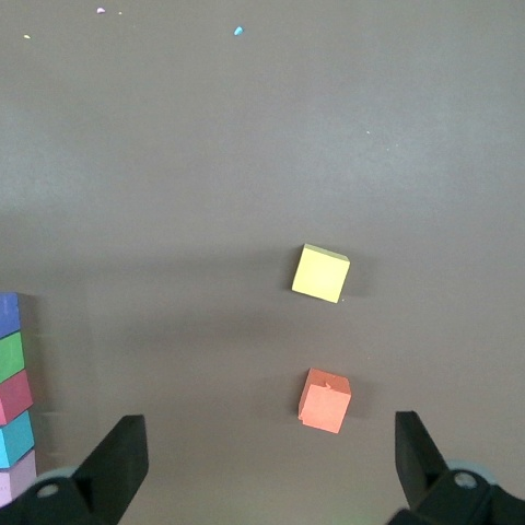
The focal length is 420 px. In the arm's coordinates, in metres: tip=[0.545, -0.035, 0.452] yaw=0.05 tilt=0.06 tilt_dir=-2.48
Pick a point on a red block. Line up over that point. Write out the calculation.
Red block: pixel (325, 398)
Going straight down, the gripper lands at: (302, 265)
Error right in the picture ~ 0.029 m
Error up in the picture ~ -0.187 m
Picture right, in the arm's axes = (cos(yaw), sin(yaw)) = (cos(0.05), sin(0.05)) = (0.999, 0.050)
Picture up, in the arm's axes = (-sin(yaw), cos(yaw)) = (-0.050, 0.999)
Move = error right * picture right + error up * picture up = 0.029 * (0.999, 0.050) + (-0.187) * (-0.050, 0.999) = (0.038, -0.185) m
Target = tip + move = (0.545, -0.035) + (0.038, -0.185) = (0.583, -0.220) m
Distance to move = sqrt(0.038**2 + (-0.185)**2) = 0.189 m
Already lined up (within 0.02 m)? 0.189 >= 0.02, so no
